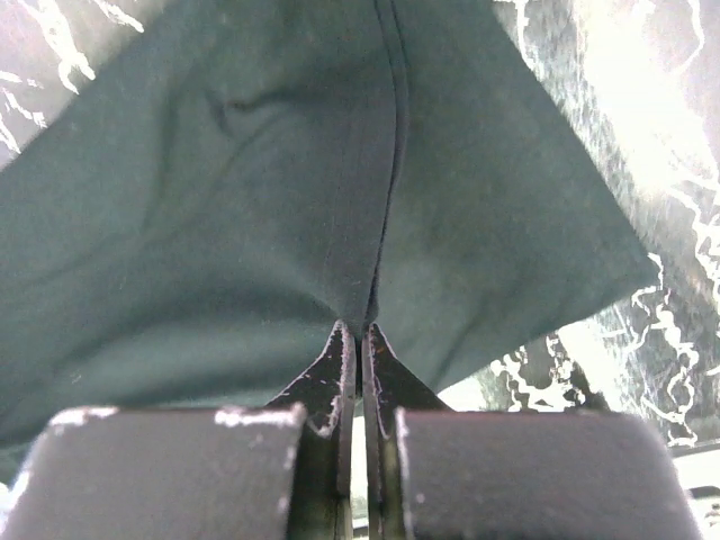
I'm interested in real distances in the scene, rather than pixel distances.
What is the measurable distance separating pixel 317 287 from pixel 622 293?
0.194 meters

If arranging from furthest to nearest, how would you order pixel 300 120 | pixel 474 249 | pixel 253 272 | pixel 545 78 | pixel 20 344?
pixel 20 344 > pixel 253 272 > pixel 474 249 > pixel 300 120 > pixel 545 78

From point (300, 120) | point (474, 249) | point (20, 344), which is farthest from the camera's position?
point (20, 344)

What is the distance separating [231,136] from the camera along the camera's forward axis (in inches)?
9.99

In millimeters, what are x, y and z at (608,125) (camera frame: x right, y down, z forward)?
(126, -77, 226)

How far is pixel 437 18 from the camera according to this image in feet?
0.688

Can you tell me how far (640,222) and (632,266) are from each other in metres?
0.029

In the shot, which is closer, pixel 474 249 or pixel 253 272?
pixel 474 249

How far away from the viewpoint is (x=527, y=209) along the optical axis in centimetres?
25.4

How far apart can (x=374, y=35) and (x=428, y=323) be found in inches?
7.13

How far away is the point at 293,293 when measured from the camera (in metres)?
0.301

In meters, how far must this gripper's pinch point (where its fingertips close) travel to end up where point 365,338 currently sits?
0.021

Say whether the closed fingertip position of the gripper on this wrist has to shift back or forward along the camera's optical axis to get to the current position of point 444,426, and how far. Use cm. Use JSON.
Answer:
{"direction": "back", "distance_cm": 11.6}

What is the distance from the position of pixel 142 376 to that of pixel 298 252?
18.3 cm

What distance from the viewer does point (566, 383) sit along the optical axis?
32.3 cm

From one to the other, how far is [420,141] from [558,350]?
0.583ft

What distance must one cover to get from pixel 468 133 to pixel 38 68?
0.245 m

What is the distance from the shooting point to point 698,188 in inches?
9.33

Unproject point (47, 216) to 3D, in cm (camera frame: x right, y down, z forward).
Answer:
(-21.8, -4.0, 30.0)

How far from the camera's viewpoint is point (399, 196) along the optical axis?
0.854 feet

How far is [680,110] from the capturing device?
218 millimetres

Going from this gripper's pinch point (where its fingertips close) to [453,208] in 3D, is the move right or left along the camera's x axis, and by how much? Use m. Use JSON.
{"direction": "right", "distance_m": 0.054}

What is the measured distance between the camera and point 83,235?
0.304 metres

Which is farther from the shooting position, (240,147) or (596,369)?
(596,369)

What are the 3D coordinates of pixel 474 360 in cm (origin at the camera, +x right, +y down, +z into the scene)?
(8.0, 6.2, 32.0)

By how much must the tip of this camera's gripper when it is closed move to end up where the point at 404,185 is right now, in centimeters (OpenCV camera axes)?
(2.5, -7.1, 10.7)

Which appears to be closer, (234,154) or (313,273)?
(234,154)
